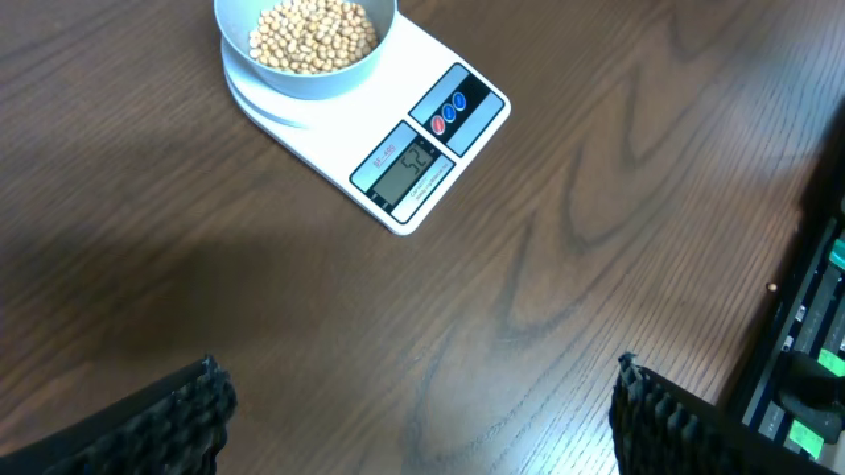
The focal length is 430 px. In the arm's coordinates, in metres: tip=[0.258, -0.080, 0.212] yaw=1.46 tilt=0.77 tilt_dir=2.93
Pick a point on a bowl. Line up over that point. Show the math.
Bowl: pixel (306, 91)
Going straight down, the gripper lands at: (393, 379)
Offset right in the image ≈ -0.066 m
Offset up in the image ≈ 0.189 m
Image right, in the arm's axes = (cos(yaw), sin(yaw)) = (cos(1.46), sin(1.46)) = (0.111, 0.994)
Image up, in the arm's axes = (-sin(yaw), cos(yaw)) = (-0.994, 0.111)
Move = offset right · image right + offset up · image up = -0.066 · (0.111, 0.994) + 0.189 · (-0.994, 0.111) = (-0.195, -0.045) m
New position = tip + move = (0.258, -0.080) + (-0.195, -0.045) = (0.063, -0.125) m
Distance to move = √((-0.195)² + (-0.045)²) = 0.200 m
Lined up before the move (within 0.02 m)? 0.200 ≥ 0.02, so no
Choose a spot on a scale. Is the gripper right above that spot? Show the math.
Scale: pixel (391, 137)
Going straight down, the gripper lands at: (393, 379)
Offset right in the image ≈ -0.007 m
Offset up in the image ≈ 0.179 m
Image right, in the arm's axes = (cos(yaw), sin(yaw)) = (cos(1.46), sin(1.46)) = (0.111, 0.994)
Image up, in the arm's axes = (-sin(yaw), cos(yaw)) = (-0.994, 0.111)
Move = offset right · image right + offset up · image up = -0.007 · (0.111, 0.994) + 0.179 · (-0.994, 0.111) = (-0.179, 0.013) m
New position = tip + move = (0.258, -0.080) + (-0.179, 0.013) = (0.079, -0.067) m
Distance to move = √((-0.179)² + 0.013²) = 0.179 m
Lined up (within 0.02 m)? 0.179 ≥ 0.02, so no
